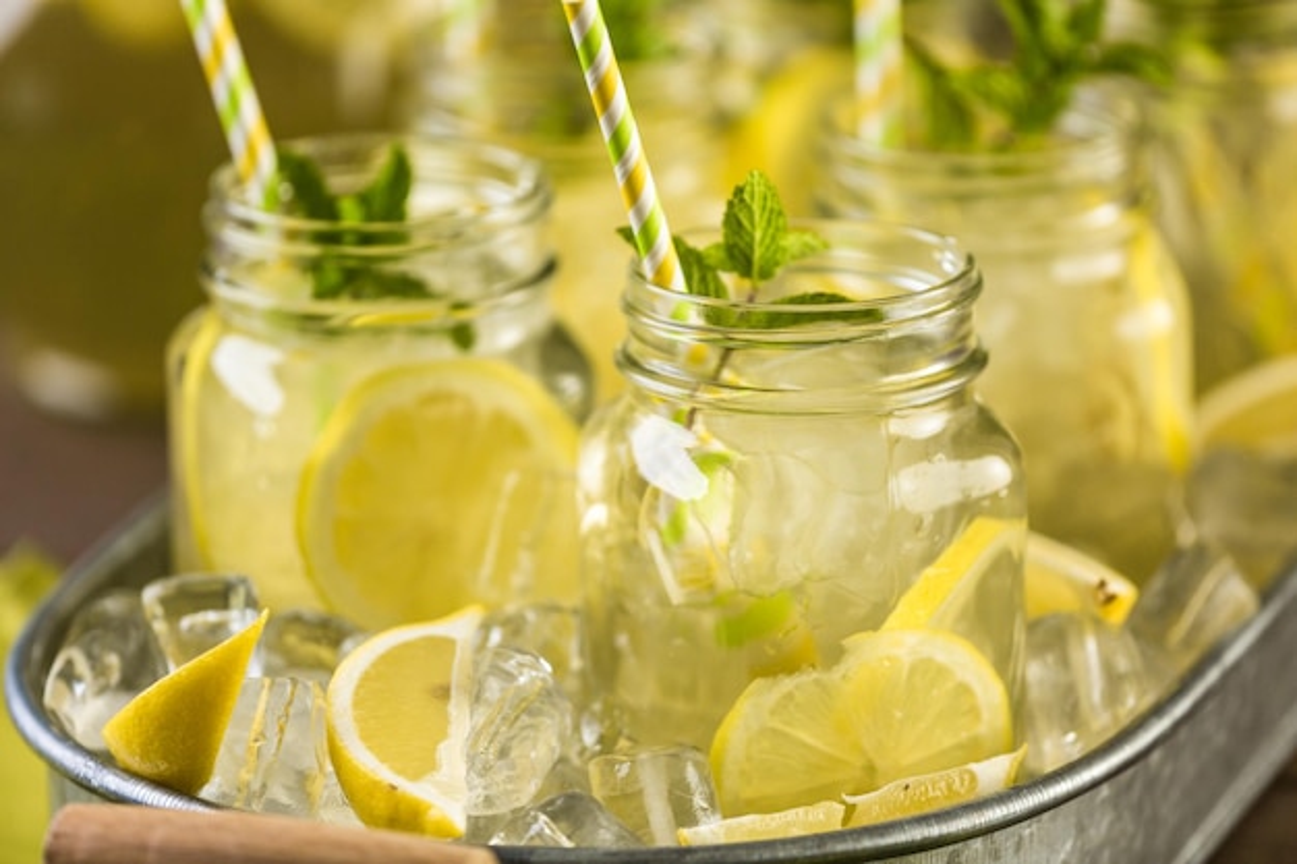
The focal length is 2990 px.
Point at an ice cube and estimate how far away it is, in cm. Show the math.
Position in the image: (514, 730)
Edges: (500, 813), (525, 651)
Size in the image = sqrt((525 - 500)**2 + (813 - 651)**2) = 164 px
Real size ~ 3.1 cm
Depth = focal length * real size / size in the image = 2990 * 3.1 / 164 = 56.5 cm
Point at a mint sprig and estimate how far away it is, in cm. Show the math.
Position in the image: (755, 262)
Edges: (622, 226), (875, 315)
Size in the image = sqrt((875 - 622)**2 + (315 - 226)**2) = 268 px
Real size ~ 5.4 cm
Depth = focal length * real size / size in the image = 2990 * 5.4 / 268 = 60.2 cm
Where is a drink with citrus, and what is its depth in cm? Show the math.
Position in the image: (804, 516)
Edges: (798, 802), (817, 224)
Size in the image = sqrt((817 - 798)**2 + (802 - 224)**2) = 578 px
Real size ~ 11.2 cm
Depth = focal length * real size / size in the image = 2990 * 11.2 / 578 = 57.9 cm
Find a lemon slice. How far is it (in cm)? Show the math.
Position in the image: (860, 722)
Edges: (711, 767), (1001, 682)
Size in the image = sqrt((1001 - 711)**2 + (767 - 682)**2) = 302 px
Real size ~ 5.8 cm
Depth = focal length * real size / size in the image = 2990 * 5.8 / 302 = 57.4 cm
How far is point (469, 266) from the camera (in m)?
0.653
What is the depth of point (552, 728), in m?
0.581
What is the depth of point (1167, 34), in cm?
76.2
